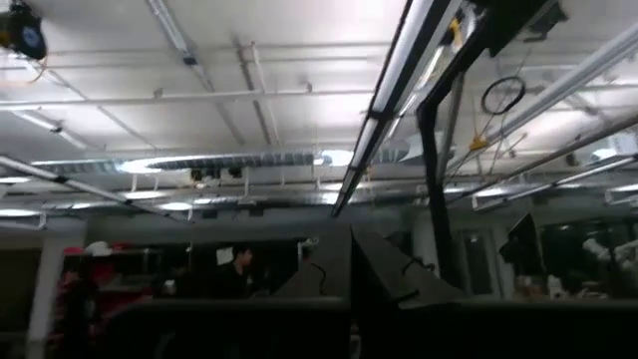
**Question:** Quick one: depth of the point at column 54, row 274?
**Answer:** Looks like 415.5cm.

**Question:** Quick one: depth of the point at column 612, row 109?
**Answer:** Looks like 337.8cm.

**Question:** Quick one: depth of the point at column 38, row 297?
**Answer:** Looks like 385.1cm.

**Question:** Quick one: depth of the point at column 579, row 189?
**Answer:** Looks like 466.8cm.

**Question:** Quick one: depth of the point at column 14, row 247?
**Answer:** Looks like 419.8cm.

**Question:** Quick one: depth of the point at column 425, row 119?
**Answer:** Looks like 91.5cm.

